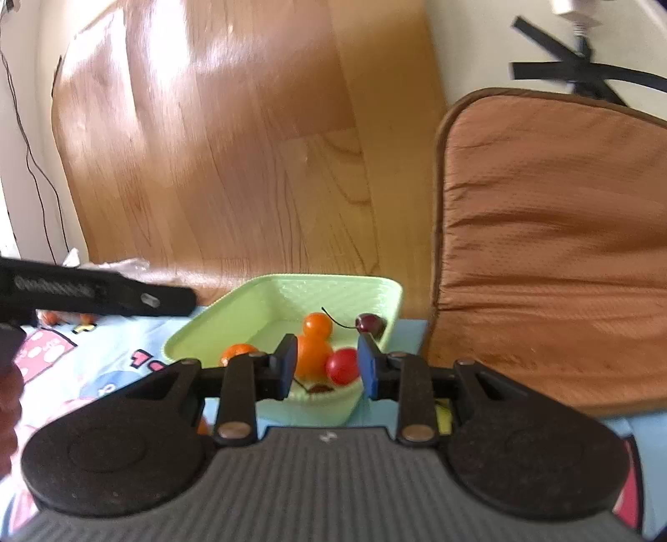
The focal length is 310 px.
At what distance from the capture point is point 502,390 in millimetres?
70

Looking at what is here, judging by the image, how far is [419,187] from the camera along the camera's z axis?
11.54 inches

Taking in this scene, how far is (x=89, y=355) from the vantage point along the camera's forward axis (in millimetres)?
300

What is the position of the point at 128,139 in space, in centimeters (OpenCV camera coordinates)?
(-31.2, -20.3, 38.7)

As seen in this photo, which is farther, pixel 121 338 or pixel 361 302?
pixel 121 338

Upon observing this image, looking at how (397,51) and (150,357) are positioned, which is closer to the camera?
(397,51)

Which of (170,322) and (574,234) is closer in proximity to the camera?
(574,234)

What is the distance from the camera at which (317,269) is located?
14.91 inches

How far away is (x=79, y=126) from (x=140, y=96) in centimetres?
22.3

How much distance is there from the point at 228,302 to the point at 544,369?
0.290 meters

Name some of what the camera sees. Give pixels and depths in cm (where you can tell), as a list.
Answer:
- red tomato [343,366]
- mandarin [311,355]
- brown cushion [550,250]: 24.8 cm
- basket [184,340]: 24.0 cm

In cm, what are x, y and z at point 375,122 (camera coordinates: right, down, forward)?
(4.7, -13.9, 27.1)

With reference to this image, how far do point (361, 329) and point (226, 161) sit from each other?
245mm

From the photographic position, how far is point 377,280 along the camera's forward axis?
0.963 feet

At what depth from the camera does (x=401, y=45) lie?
216 millimetres

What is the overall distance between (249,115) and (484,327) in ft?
1.042

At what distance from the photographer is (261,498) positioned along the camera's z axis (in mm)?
39

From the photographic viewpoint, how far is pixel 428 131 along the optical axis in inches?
10.29
